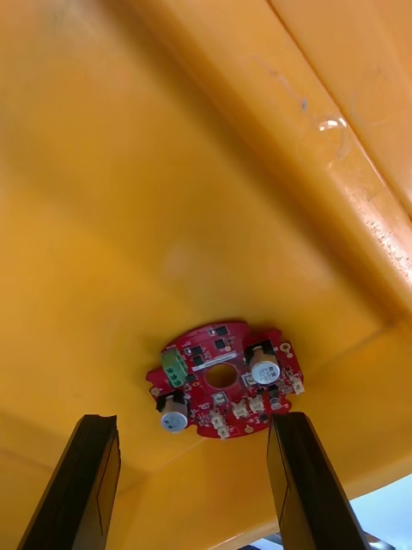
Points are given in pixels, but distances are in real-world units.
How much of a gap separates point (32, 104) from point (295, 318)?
0.543 ft

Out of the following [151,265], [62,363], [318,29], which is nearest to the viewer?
[318,29]

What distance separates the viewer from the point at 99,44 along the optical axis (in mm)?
120

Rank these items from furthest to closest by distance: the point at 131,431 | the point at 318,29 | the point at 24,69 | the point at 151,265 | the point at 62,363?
the point at 131,431, the point at 62,363, the point at 151,265, the point at 24,69, the point at 318,29

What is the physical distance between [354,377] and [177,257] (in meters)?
0.133

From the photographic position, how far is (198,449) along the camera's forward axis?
0.834 feet

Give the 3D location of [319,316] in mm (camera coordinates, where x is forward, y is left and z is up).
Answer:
(195, -71, -29)

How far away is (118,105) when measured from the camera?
0.131 meters

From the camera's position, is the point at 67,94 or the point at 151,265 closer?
the point at 67,94

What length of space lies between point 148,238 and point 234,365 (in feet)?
0.308

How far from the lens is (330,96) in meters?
0.075

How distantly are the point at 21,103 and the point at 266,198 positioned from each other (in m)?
0.108

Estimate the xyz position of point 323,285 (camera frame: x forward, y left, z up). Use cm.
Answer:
(18.4, -6.8, -1.0)

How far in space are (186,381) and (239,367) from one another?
1.30 inches

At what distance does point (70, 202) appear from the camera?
0.150m

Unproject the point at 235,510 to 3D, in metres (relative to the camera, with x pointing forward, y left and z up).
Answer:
(0.207, -0.024, -0.151)

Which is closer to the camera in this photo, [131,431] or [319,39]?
[319,39]

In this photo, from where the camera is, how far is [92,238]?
16.0 centimetres

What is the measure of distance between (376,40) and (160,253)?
0.123 meters

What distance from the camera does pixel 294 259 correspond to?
0.174 m

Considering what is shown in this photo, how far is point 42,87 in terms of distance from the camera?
126 millimetres

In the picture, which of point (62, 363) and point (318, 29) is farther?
point (62, 363)

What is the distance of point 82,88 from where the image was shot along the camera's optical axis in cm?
12.7
